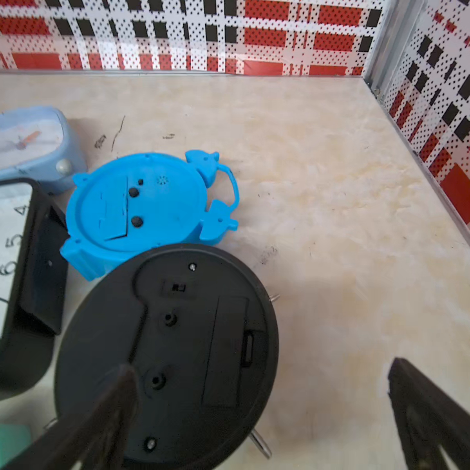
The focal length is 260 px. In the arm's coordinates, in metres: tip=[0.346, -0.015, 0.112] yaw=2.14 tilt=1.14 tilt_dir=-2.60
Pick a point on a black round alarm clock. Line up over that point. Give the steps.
Black round alarm clock: pixel (172, 337)
Going straight down, the gripper lands at: (252, 403)
Offset right in the image ≈ -0.046 m
Offset up in the image ≈ 0.028 m
Image right, in the arm's axes = (cos(yaw), sin(yaw)) = (cos(2.14), sin(2.14)) = (-0.539, 0.842)
Image up, in the arm's axes = (-sin(yaw), cos(yaw)) = (-0.842, -0.539)
Move = offset right × image right + offset up × image up = -0.046 × (-0.539, 0.842) + 0.028 × (-0.842, -0.539) = (0.001, -0.054) m
Goal = tip + move = (0.346, -0.015) + (0.001, -0.054) = (0.347, -0.069) m
Distance to move = √(0.001² + (-0.054)²) = 0.054 m
Lined up to begin with (within 0.02 m)? 0.054 ≥ 0.02, so no
